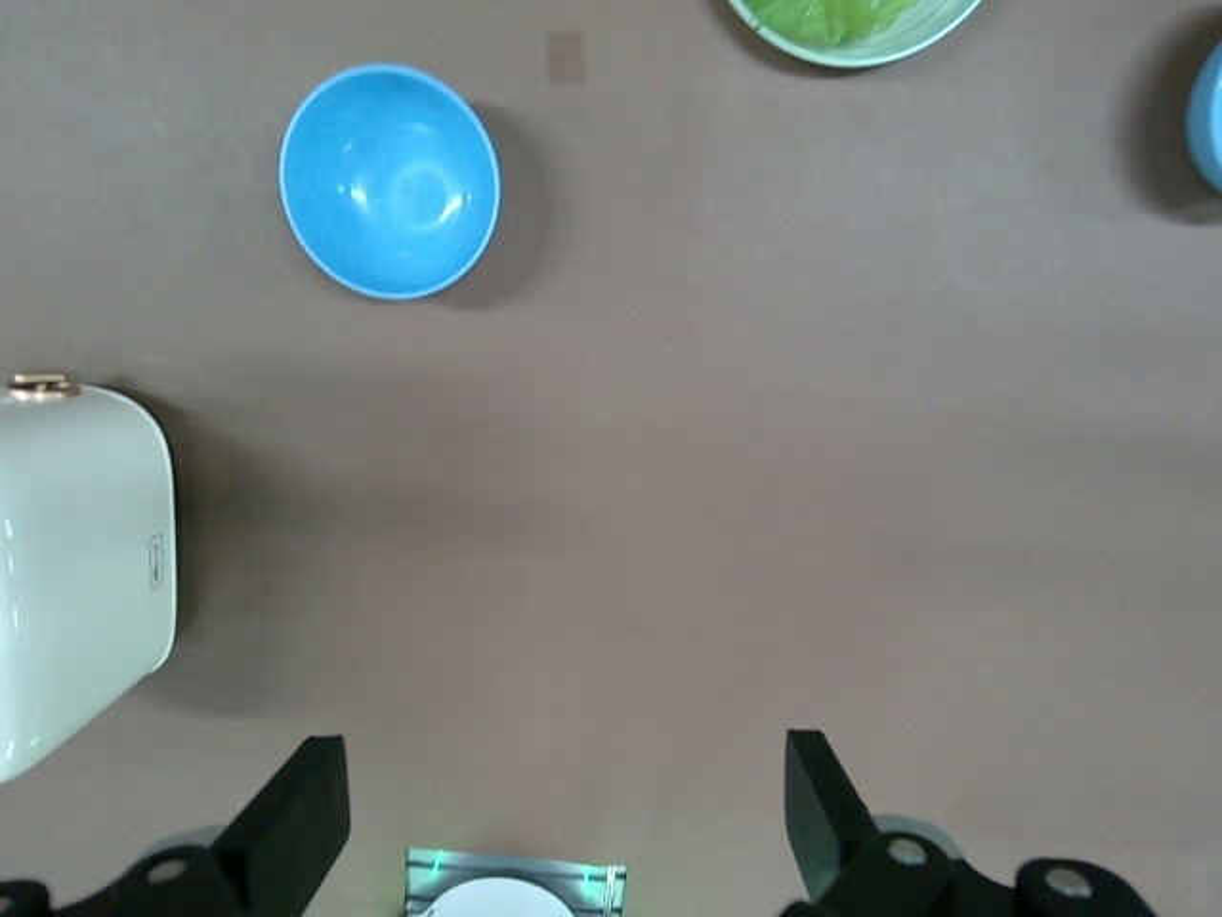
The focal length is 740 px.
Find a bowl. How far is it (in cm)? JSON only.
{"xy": [388, 161], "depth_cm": 48.6}
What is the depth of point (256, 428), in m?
0.54
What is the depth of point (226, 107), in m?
0.49
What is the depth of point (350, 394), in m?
0.54
